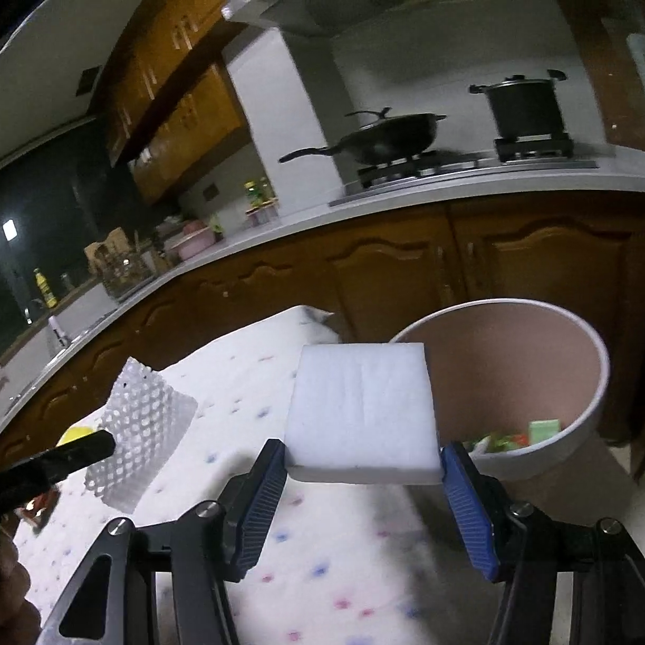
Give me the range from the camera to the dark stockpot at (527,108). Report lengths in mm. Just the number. 546
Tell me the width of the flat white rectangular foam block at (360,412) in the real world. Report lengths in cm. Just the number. 5.8
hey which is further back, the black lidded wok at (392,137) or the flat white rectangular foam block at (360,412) black lidded wok
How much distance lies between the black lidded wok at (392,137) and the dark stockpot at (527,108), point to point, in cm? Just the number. 39.3
